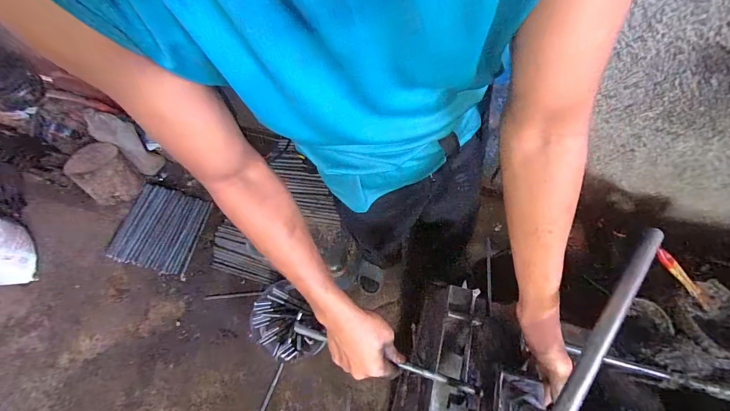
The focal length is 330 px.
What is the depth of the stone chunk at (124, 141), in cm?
141.2
